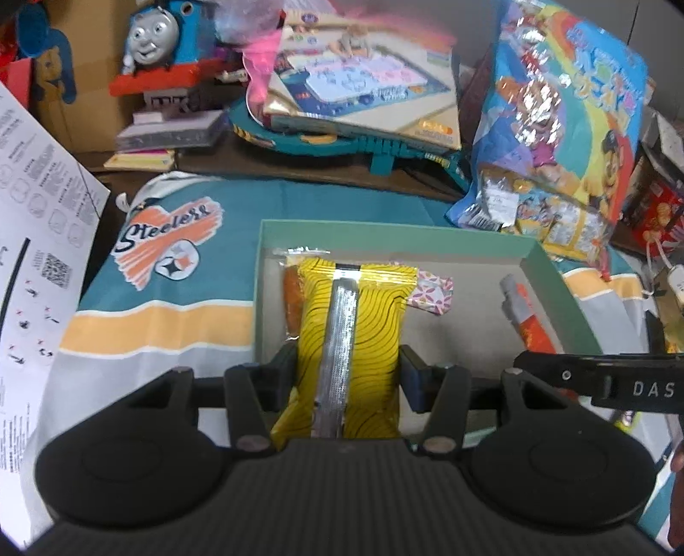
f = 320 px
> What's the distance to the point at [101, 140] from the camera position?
44.6 cm
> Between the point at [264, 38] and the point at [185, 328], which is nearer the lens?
the point at [185, 328]
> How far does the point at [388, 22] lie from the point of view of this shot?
55.0 cm
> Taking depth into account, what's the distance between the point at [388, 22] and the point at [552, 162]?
47.8 cm
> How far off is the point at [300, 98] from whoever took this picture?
41.0 cm
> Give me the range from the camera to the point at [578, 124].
37.8 cm
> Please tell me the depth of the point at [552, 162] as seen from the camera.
40.8 cm
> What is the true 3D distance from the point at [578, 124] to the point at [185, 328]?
63.2 cm
